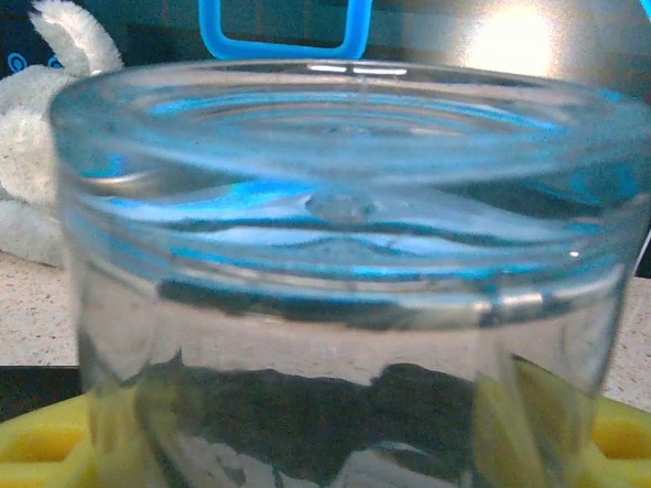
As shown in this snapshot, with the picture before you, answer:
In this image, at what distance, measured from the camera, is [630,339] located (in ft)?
0.955

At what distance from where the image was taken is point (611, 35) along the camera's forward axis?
12.34 inches

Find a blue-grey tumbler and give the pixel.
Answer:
(351,296)

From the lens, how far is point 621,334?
0.296 m

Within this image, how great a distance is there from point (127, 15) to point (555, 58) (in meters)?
0.333

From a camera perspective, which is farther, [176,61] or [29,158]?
[176,61]

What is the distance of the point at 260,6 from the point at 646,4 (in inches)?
10.77

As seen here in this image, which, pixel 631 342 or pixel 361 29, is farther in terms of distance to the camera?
pixel 361 29

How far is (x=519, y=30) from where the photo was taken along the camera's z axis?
31.8 cm

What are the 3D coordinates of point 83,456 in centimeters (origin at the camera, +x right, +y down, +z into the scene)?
(-3.6, 3.2, 6.2)

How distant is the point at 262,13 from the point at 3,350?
0.942 feet

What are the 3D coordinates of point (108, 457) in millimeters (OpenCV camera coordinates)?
(-33, 32, 63)

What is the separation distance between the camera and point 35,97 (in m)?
0.272

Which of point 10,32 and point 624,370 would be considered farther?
point 10,32

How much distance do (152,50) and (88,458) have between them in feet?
1.192

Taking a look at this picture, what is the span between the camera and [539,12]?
31.3cm

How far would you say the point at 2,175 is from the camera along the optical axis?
27.3cm

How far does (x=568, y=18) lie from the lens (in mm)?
312
